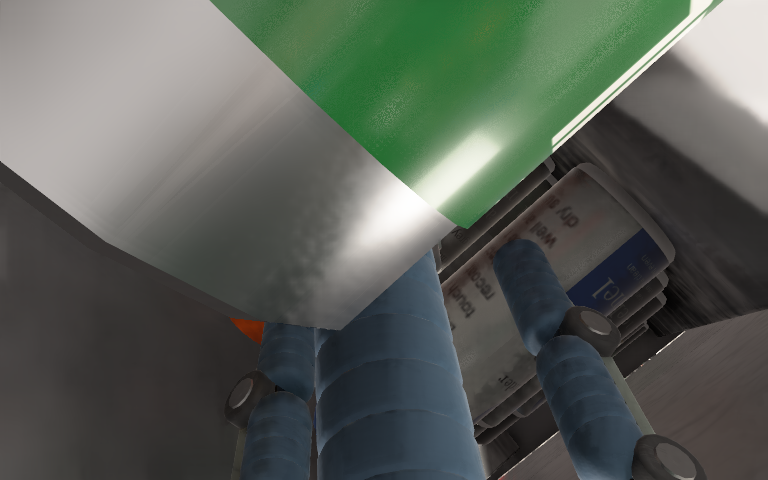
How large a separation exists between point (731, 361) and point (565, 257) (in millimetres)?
160

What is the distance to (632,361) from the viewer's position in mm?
1214

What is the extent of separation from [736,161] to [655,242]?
0.505 feet

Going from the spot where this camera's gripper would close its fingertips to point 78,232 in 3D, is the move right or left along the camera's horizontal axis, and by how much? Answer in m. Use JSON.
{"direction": "left", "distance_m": 0.016}

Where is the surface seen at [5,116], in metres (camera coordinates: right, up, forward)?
(-0.015, 0.005, 0.025)

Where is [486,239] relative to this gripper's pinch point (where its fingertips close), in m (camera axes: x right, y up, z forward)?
(0.082, 0.003, 0.353)

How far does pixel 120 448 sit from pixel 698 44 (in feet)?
1.41

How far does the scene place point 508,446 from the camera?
1.20 m

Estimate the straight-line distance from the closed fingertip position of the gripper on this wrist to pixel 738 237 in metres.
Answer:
0.11

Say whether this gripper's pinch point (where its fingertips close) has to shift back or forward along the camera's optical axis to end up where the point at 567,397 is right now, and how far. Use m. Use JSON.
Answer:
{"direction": "back", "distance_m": 0.035}

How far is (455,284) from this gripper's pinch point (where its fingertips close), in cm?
15.1

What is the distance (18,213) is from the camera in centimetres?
52.8

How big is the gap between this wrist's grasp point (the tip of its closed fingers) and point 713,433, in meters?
0.15

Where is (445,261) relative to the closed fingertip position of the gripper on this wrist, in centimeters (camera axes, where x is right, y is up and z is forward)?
(4.1, -1.3, 28.0)

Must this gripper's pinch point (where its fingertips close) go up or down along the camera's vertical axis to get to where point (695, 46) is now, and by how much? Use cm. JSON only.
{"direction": "up", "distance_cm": 3.8}

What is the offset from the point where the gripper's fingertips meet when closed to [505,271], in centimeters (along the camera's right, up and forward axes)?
(3.2, -0.6, 0.8)

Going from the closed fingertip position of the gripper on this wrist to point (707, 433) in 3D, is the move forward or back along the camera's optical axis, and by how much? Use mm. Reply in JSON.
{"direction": "forward", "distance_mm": 69}

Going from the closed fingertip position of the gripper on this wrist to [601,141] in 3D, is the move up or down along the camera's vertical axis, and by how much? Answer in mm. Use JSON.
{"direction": "up", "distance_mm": 42}

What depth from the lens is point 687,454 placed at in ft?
0.42

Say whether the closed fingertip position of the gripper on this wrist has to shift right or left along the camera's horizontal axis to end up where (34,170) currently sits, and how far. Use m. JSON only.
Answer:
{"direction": "left", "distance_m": 0.017}
